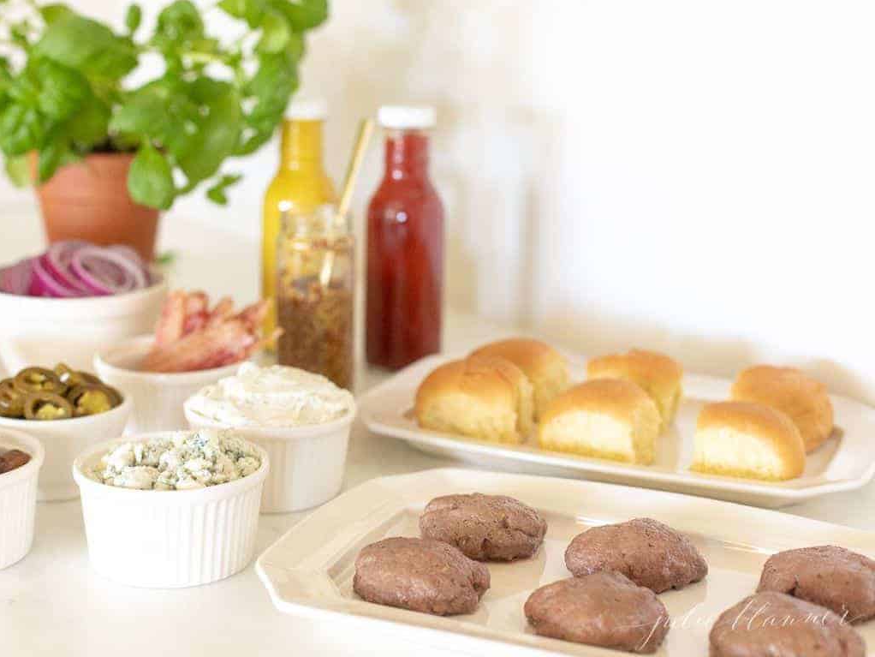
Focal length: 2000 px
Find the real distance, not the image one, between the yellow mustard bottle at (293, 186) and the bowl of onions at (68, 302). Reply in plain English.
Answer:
From the yellow mustard bottle at (293, 186) to the bowl of onions at (68, 302) it is 0.6 feet.
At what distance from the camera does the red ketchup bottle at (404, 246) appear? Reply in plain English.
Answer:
The red ketchup bottle at (404, 246) appears at a camera distance of 4.5 feet.
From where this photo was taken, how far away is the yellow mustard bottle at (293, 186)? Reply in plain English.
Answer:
The camera is separated from the yellow mustard bottle at (293, 186) by 4.6 feet.
